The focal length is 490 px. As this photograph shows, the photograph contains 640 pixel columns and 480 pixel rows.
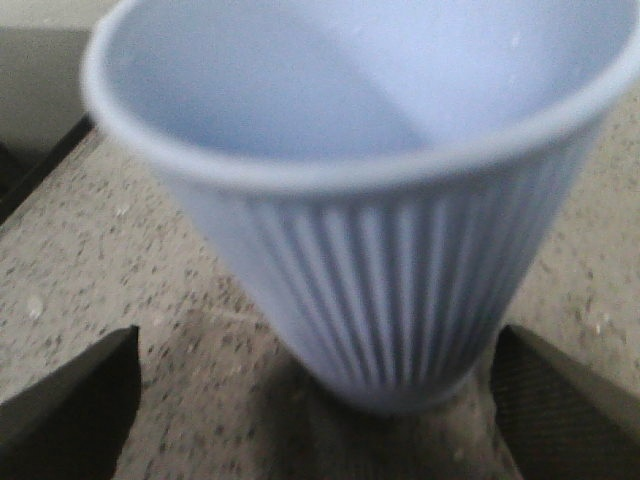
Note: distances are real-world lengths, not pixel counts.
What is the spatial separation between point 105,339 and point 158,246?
9.6 centimetres

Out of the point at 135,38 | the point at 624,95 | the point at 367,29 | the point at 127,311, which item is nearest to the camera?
the point at 135,38

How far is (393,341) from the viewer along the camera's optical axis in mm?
88

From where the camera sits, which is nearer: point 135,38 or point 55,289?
point 135,38

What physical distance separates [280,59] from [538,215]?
0.067m

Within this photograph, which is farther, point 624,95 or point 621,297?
point 624,95

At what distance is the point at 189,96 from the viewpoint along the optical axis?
92mm

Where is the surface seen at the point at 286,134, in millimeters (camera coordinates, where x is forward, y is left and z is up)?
(118, 9, 23)

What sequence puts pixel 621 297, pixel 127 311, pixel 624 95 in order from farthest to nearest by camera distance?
pixel 624 95, pixel 127 311, pixel 621 297

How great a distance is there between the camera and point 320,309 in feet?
0.262

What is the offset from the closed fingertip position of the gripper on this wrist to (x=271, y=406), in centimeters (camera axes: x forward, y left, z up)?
(2.8, 1.6, -2.1)

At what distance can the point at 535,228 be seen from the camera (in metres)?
0.078

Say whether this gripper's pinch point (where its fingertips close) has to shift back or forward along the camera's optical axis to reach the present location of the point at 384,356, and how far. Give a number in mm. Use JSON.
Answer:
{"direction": "back", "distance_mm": 23}

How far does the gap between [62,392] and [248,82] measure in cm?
6.9

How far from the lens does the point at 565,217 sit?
0.581 feet

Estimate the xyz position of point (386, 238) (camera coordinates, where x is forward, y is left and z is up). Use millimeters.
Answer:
(59, -8, -1)

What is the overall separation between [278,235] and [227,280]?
0.122 meters

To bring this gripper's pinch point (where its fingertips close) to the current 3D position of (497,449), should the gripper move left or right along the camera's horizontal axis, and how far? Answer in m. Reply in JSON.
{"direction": "right", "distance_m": 0.035}

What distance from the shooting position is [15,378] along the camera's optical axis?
0.165 meters

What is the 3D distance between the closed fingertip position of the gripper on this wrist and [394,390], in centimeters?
1.7

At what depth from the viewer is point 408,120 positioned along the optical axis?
126 mm

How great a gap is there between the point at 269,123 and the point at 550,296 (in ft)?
0.347

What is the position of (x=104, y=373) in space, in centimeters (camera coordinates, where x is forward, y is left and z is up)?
(9.1, 4.0, -2.6)

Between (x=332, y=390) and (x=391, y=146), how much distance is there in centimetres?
7.1

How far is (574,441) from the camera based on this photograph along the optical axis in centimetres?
7.4

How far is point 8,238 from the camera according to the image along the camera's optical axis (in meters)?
0.211
